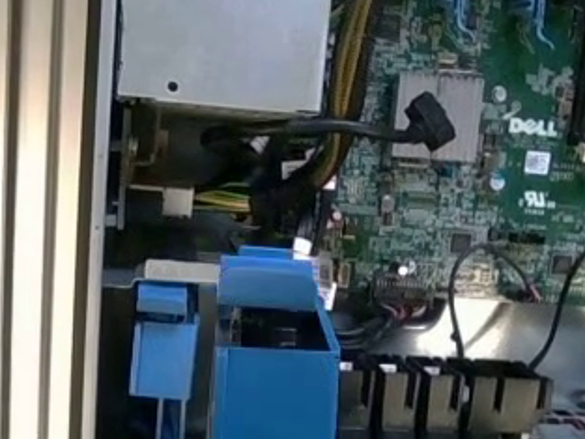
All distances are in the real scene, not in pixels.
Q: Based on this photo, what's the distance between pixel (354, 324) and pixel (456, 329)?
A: Roughly 59 mm.
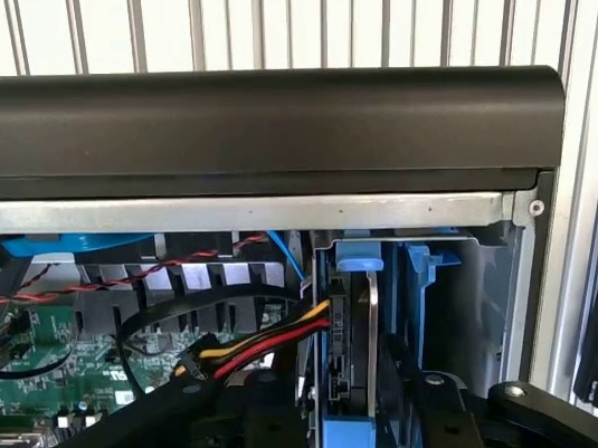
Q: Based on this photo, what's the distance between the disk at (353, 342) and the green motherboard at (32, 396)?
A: Roughly 288 mm.
